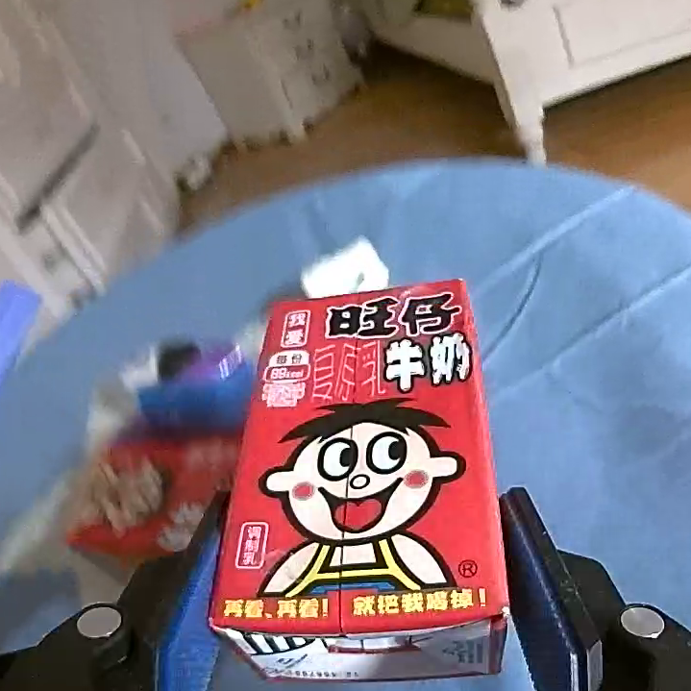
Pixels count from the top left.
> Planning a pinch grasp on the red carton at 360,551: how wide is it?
Approx. 0.049 meters
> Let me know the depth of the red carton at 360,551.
Approx. 0.095 meters
